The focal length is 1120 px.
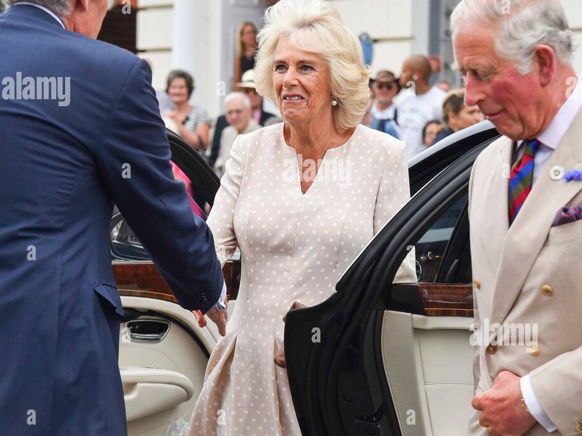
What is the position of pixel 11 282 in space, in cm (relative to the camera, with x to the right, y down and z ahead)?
(-57, 13, 229)

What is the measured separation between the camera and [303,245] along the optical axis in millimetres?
3388

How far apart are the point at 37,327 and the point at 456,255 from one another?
1.98 m

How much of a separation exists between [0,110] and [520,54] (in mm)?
1067

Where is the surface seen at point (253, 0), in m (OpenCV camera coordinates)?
(-0.45, -2.61, 13.41)

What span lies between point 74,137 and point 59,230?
198 mm

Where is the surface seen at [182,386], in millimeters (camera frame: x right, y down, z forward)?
(-439, 683, 4561)

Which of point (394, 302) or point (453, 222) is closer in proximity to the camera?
point (394, 302)

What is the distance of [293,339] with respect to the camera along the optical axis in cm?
316

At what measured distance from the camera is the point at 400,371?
3090 mm

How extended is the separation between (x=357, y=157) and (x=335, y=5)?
8.59m

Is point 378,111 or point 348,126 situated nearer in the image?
point 348,126

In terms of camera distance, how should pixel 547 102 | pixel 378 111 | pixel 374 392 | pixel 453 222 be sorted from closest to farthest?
pixel 547 102, pixel 374 392, pixel 453 222, pixel 378 111

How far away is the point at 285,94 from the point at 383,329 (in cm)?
83

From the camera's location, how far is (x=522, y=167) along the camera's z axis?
7.87 ft

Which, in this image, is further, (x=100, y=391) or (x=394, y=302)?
(x=394, y=302)

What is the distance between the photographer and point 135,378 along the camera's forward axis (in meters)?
4.44

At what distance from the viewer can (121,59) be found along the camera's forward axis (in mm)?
2397

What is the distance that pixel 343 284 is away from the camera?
310 centimetres

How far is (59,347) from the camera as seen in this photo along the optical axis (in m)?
2.33

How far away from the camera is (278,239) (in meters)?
3.39

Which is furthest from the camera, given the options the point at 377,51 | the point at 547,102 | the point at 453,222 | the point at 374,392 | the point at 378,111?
the point at 377,51

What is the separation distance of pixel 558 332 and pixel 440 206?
874 millimetres
